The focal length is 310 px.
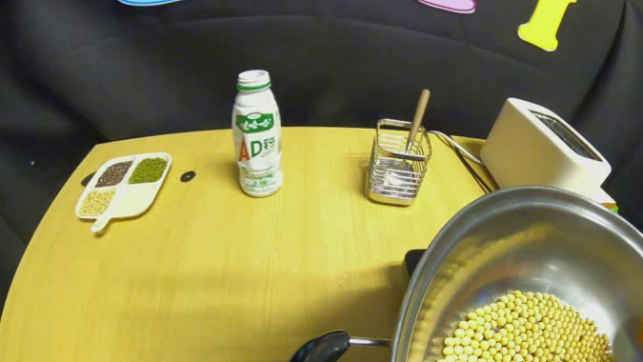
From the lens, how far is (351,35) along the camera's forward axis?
557 millimetres

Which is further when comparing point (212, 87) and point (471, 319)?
point (212, 87)

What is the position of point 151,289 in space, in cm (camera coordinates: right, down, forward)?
(-21.0, 13.6, 30.8)

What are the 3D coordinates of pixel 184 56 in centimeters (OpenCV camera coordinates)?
(-27.3, -29.8, 52.7)

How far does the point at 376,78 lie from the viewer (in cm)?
62.3

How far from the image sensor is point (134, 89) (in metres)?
0.536

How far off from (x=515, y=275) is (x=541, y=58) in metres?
0.732

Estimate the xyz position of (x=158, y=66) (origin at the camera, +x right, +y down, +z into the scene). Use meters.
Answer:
(-0.328, -0.284, 0.521)

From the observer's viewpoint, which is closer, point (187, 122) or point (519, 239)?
point (519, 239)

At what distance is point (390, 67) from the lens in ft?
1.981

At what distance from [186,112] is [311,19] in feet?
1.104

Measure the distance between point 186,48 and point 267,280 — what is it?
52.1 cm

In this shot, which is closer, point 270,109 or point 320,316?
point 320,316

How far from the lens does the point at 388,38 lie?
560mm

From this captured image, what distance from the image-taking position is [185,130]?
637mm

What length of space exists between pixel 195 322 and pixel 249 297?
7.0 cm

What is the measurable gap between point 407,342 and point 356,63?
2.011ft

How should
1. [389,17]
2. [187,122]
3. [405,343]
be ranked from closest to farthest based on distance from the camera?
1. [405,343]
2. [389,17]
3. [187,122]

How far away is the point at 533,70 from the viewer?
608 mm

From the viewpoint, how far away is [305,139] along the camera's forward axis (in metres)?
0.594

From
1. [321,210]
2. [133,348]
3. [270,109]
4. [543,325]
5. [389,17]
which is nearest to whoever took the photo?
[543,325]

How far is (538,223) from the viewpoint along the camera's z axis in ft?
0.579

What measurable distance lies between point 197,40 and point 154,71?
0.111 m
